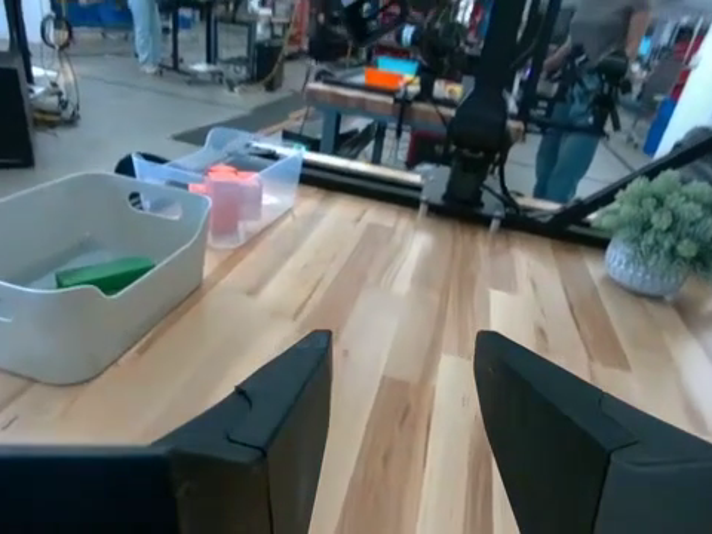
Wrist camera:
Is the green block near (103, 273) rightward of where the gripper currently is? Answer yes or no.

no

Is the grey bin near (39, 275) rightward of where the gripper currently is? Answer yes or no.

no

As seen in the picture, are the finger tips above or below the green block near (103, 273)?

below

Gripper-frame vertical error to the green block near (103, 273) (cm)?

down by 8.0 centimetres

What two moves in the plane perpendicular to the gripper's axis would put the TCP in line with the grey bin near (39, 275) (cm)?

left by 30.4 centimetres, down by 9.2 centimetres

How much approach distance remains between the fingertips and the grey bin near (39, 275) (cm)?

30.0 centimetres

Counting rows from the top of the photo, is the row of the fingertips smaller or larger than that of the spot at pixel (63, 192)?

larger

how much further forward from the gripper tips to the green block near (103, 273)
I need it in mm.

272 millimetres

